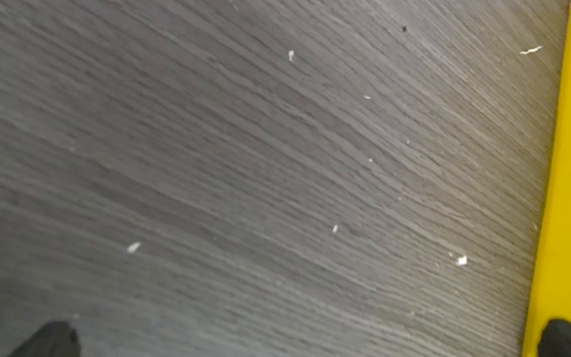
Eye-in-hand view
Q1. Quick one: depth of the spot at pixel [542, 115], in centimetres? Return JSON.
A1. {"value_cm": 25.3}

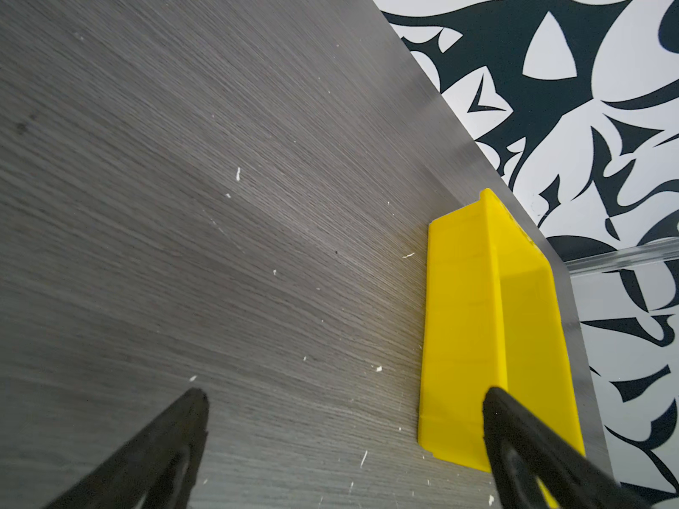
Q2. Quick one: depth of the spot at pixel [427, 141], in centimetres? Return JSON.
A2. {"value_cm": 42.0}

